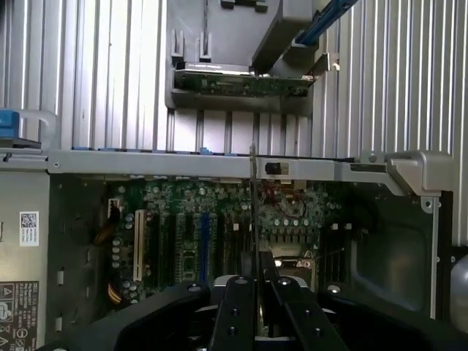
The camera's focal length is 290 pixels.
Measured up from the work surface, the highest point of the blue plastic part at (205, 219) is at 2.7cm.
